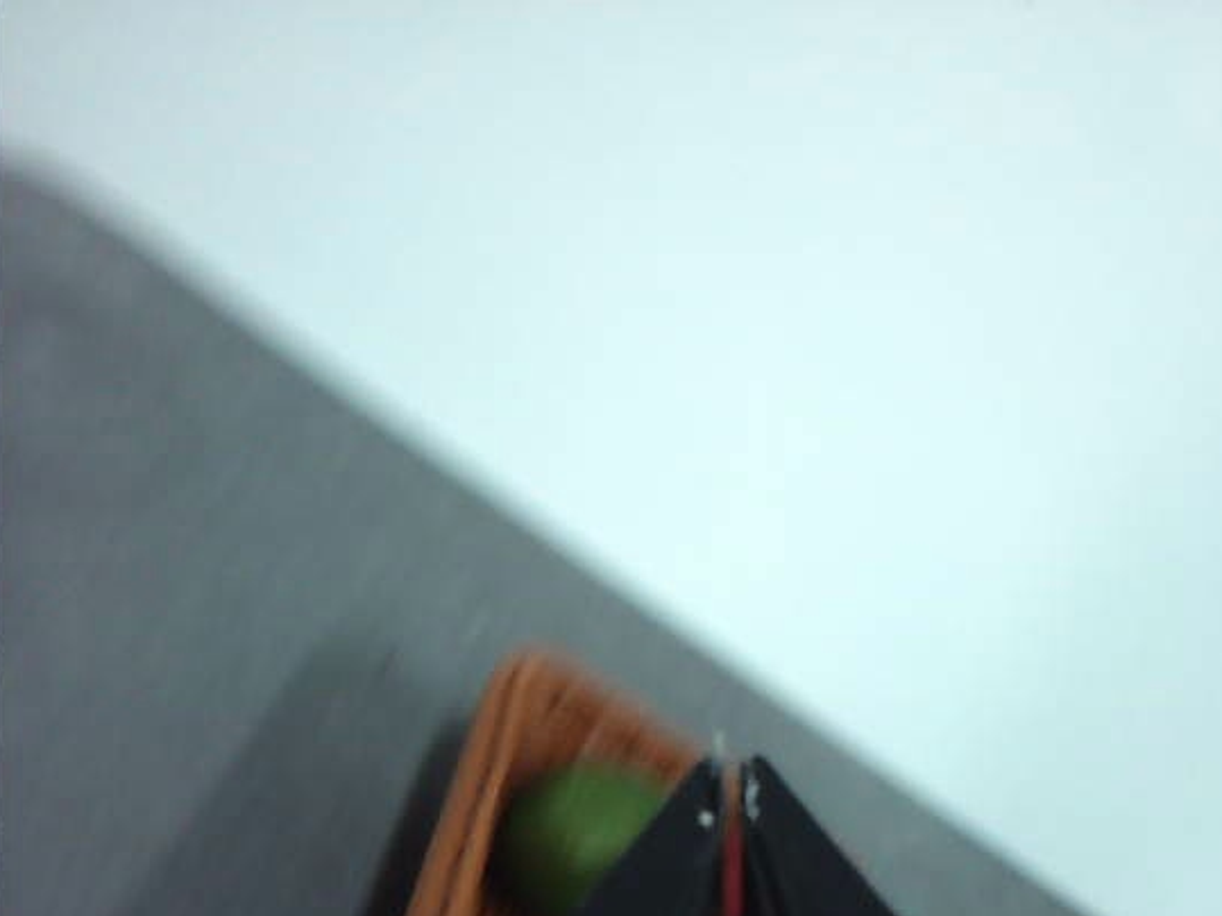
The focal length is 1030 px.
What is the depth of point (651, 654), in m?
0.68
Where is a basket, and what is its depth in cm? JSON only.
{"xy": [477, 840], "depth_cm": 28.3}
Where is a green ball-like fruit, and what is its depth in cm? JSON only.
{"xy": [572, 830], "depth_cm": 35.1}
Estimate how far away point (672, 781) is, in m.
0.44
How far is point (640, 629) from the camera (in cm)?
70.1
